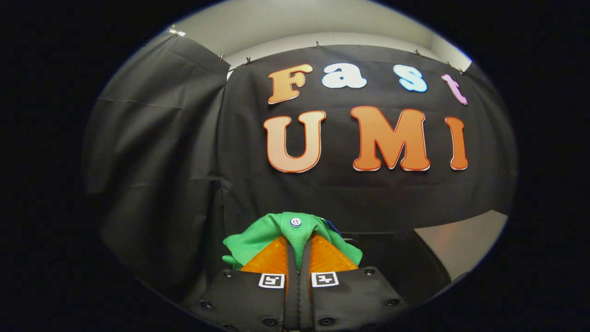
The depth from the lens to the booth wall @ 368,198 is five hundred fifty millimetres.
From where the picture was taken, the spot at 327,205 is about six hundred eleven millimetres away.
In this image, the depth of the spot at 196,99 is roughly five hundred fifty-eight millimetres.
